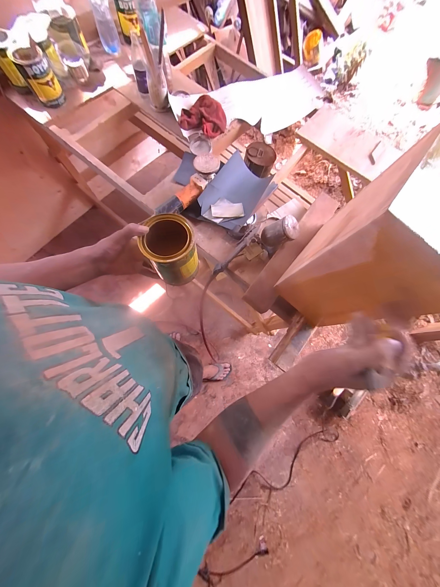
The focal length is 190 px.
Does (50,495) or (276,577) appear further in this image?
(276,577)

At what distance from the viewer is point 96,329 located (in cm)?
27.4

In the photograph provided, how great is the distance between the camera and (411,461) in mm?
1181

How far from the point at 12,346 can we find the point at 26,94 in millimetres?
1182

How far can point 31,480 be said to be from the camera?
128 millimetres

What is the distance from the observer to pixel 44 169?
3.673ft

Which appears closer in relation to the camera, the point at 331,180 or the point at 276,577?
the point at 276,577

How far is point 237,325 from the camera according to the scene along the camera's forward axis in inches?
53.25

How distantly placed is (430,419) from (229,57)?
97.35 inches

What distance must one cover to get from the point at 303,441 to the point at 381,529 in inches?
21.80

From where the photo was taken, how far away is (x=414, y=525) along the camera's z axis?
1.073 meters

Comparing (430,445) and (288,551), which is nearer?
(288,551)

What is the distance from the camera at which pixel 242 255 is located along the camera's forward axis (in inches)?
26.96

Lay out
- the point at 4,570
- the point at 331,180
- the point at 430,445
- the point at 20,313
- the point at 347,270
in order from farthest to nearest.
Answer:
the point at 331,180 > the point at 430,445 > the point at 347,270 > the point at 20,313 > the point at 4,570

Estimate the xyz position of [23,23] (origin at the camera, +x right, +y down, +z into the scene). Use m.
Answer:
(-0.651, -0.894, 0.623)

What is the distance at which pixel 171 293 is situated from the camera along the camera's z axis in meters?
1.384

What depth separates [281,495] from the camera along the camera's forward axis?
3.558 ft

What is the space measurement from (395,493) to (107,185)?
2.770 meters

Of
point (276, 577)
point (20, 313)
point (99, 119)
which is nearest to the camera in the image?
point (20, 313)

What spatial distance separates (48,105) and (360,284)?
1.261 m

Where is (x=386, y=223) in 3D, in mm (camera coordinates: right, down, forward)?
(228, -96, 257)

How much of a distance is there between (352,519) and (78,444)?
1691 mm

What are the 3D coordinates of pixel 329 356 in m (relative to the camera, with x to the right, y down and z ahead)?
(0.153, 0.088, 0.263)
